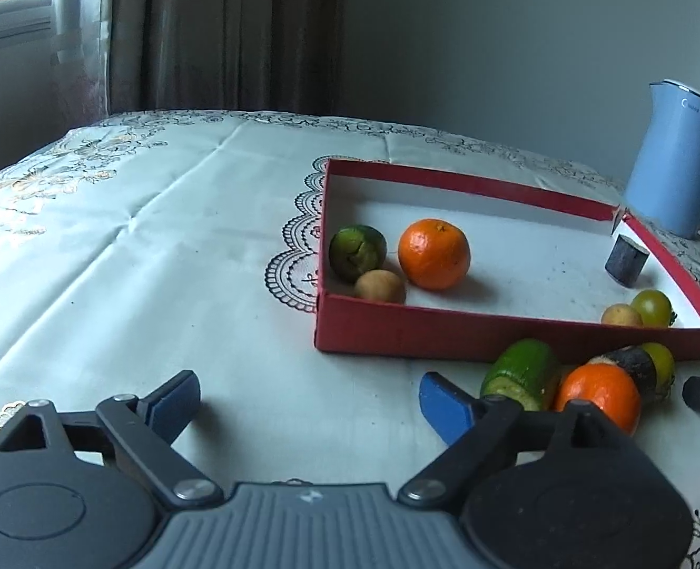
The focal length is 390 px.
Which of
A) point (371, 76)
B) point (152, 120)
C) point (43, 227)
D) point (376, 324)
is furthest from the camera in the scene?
point (371, 76)

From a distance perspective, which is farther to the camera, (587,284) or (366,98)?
(366,98)

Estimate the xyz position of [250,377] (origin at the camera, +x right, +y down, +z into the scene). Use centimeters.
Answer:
(-4.3, 4.1, 16.5)

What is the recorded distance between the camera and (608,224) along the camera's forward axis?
347 millimetres

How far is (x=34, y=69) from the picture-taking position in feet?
1.64

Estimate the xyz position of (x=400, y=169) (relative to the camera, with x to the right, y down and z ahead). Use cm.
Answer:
(4.3, -9.6, 31.9)

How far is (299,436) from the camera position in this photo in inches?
5.66

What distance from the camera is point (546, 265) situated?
0.28m

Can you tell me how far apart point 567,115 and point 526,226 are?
93.8 cm

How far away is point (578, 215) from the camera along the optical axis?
1.124ft

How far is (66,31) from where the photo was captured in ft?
1.61

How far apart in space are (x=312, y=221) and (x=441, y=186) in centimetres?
11.8

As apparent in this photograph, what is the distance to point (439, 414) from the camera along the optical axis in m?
0.13

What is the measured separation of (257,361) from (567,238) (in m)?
0.30

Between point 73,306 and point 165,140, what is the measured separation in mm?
332

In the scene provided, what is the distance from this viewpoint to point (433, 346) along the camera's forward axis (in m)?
0.18

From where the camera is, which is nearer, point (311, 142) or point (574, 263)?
point (574, 263)

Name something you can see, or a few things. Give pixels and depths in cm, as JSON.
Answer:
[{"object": "orange", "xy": [434, 253], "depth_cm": 21.6}, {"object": "small brown fruit", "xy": [380, 286], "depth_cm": 19.4}, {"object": "dark green fruit", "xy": [356, 253], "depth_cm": 21.7}]
